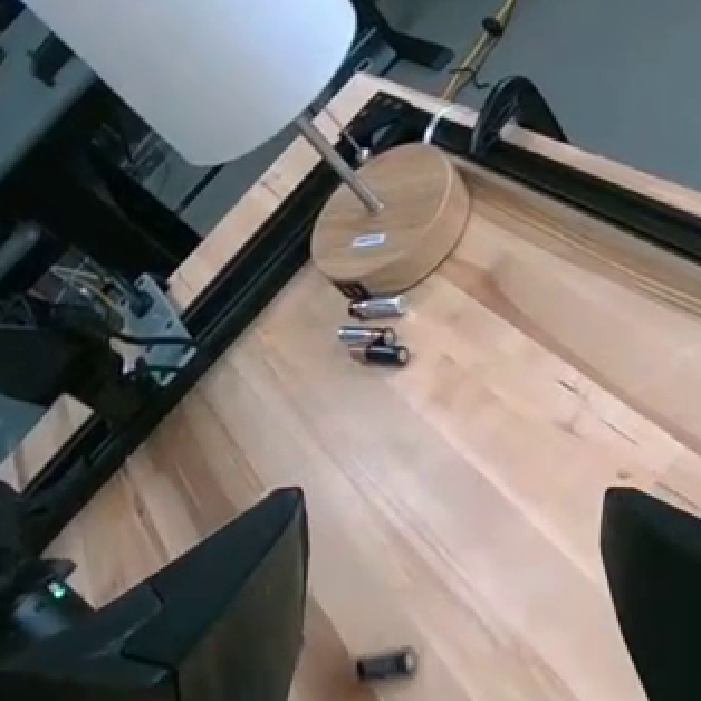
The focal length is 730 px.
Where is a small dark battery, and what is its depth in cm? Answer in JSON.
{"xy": [391, 664], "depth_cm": 42.2}
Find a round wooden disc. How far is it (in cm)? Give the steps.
Pixel: (380, 248)
Edges: (335, 280), (452, 164)
Size in the image = sqrt((452 - 335)**2 + (280 - 164)**2) = 165 px
Real size ~ 13.0 cm
Depth = focal length * real size / size in the image = 730 * 13.0 / 165 = 57.5 cm
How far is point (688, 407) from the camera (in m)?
0.40
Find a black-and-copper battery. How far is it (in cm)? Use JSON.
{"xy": [371, 356], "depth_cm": 55.0}
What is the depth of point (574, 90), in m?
1.96
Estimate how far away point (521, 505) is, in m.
0.43
